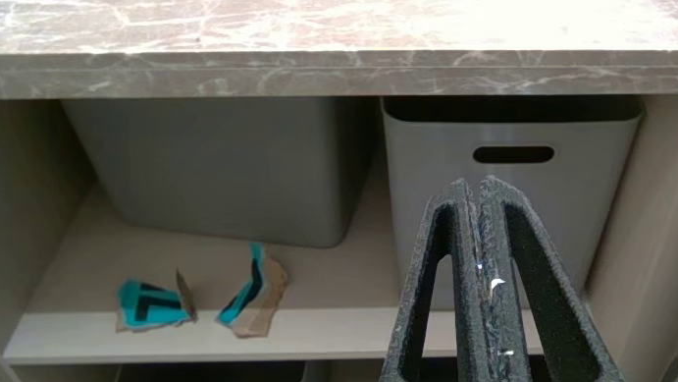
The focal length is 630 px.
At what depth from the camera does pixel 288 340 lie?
788 millimetres

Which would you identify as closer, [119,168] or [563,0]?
[563,0]

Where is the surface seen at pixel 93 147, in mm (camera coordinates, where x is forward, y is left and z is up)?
(851, 307, 53)

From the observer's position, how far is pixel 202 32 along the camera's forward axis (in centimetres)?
47.7

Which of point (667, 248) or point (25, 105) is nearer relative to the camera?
point (667, 248)

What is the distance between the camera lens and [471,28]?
1.523ft

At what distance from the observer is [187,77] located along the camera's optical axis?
473mm

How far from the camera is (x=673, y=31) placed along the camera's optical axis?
17.48 inches

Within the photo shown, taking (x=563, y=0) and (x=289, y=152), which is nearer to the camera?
(x=563, y=0)

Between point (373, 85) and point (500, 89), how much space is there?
0.093m

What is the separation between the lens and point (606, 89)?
17.74 inches

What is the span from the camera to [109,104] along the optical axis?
78.7 centimetres

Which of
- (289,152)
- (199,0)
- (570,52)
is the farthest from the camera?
(289,152)

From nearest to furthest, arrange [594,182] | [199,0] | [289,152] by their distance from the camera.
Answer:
[199,0] < [594,182] < [289,152]

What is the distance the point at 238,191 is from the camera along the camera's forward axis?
843 mm

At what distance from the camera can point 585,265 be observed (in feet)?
2.335

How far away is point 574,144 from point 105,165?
0.596m

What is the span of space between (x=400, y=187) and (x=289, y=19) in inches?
9.01

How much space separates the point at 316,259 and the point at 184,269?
0.177 metres

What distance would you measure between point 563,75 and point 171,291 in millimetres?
599

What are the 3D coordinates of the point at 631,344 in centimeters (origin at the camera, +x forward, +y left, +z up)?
(64.5, -31.5, -16.6)

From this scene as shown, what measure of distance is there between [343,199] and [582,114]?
0.348m

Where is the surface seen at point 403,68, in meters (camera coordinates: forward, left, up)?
(0.453, -0.047, 0.087)
